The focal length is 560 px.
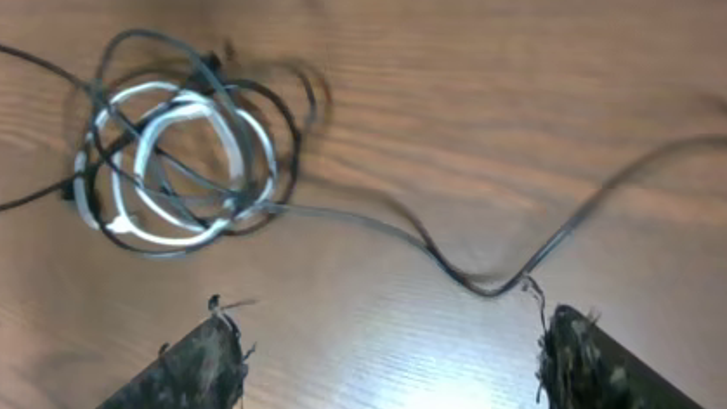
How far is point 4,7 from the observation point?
0.615m

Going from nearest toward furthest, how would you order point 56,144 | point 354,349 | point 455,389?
point 455,389 → point 354,349 → point 56,144

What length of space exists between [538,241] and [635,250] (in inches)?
2.29

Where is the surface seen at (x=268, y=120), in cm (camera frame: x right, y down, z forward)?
(-7.8, -7.0, 46.1)

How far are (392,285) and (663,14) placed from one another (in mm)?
253

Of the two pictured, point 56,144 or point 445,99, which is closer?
point 445,99

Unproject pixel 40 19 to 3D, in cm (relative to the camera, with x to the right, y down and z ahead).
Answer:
(-34.2, -19.6, 58.8)

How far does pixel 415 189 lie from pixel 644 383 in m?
0.338

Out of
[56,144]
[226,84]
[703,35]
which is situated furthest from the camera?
[56,144]

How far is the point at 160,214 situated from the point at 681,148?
0.412m

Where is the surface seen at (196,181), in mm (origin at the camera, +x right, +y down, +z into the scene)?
(-142, -21, 485)

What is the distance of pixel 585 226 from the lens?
1.171ft

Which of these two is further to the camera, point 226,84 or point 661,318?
point 226,84

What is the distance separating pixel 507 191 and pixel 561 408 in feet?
0.981

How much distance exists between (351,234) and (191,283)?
0.158m

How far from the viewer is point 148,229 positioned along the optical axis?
0.512m

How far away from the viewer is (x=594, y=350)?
0.078 m

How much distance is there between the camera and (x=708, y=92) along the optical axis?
0.329m

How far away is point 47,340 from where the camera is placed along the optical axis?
561mm

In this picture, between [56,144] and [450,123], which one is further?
[56,144]

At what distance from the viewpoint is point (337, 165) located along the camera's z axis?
17.04 inches

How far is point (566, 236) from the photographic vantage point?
14.22 inches

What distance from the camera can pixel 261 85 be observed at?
0.465 meters
